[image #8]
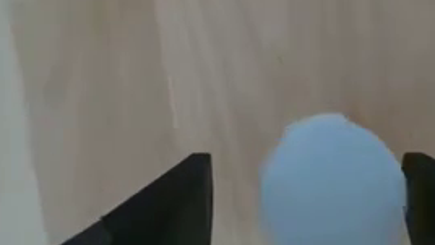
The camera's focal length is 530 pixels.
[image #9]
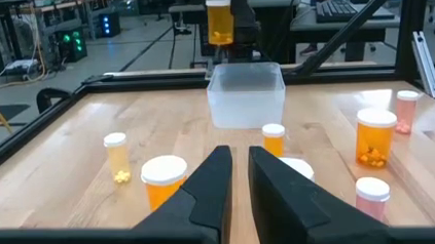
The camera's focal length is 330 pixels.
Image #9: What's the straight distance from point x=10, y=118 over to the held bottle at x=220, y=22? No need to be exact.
Straight line: 299 centimeters.
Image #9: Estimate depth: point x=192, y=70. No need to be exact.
About 81 centimeters.
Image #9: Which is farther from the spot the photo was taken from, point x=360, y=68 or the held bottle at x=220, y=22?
That would be point x=360, y=68.
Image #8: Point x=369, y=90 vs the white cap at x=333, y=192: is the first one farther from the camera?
Yes.
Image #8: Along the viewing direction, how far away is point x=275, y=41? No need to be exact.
It's roughly 15 centimeters from the lens.
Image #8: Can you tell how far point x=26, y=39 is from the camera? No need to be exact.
The depth is 16 centimeters.
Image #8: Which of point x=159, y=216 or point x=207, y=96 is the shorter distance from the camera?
It's point x=159, y=216.
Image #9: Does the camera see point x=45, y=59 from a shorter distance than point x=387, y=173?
No.
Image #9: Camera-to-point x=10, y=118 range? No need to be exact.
289 centimeters from the camera.
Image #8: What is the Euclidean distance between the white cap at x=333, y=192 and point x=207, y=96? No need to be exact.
Straight line: 7 centimeters.
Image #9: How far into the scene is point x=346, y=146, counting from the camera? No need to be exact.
The camera is 48 centimeters from point x=346, y=146.
